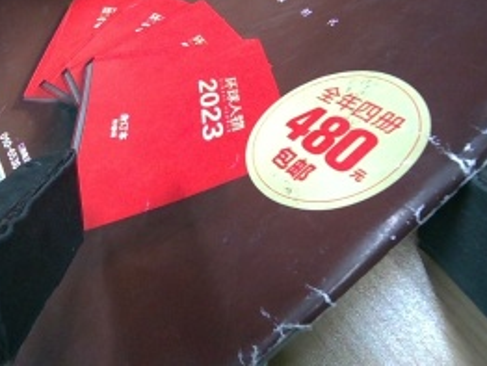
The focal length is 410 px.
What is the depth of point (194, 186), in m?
0.098
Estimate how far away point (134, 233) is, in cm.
9.6
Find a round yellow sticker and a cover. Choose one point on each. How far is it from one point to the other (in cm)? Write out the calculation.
Round yellow sticker: at (339, 138), depth: about 9.0 cm
Cover: at (424, 25), depth: about 10.0 cm
Gap in the image plane: about 3.7 cm
Depth gap = 10.0 - 9.0 = 1.0 cm
Distance = sqrt(gap in the image plane^2 + depth gap^2) = sqrt(3.7^2 + 1.0^2) = 3.8 cm
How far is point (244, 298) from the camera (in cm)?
7.9
